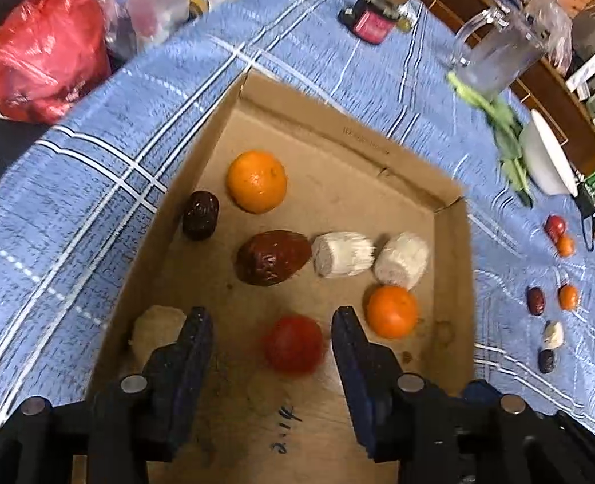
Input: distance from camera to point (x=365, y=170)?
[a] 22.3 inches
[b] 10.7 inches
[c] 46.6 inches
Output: [b] 10.7 inches
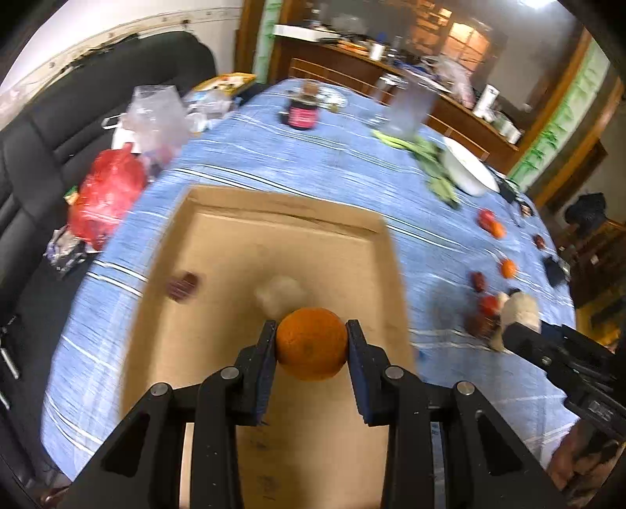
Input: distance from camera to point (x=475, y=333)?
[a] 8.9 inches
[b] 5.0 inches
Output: [a] 8.9 inches
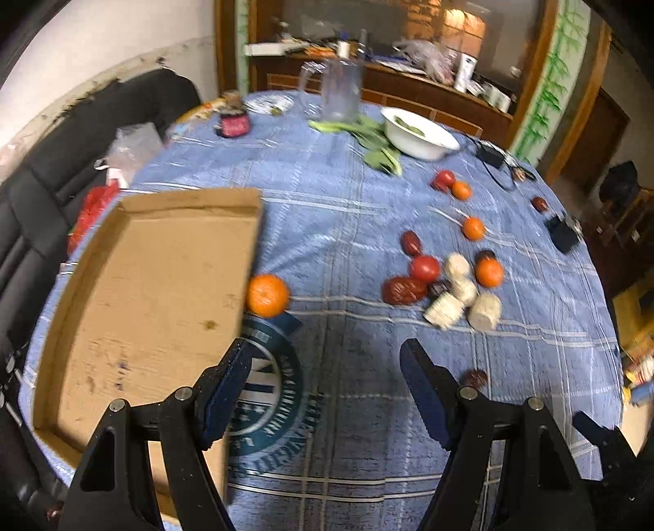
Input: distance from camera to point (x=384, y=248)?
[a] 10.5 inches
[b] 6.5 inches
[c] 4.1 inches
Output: [a] 10.5 inches
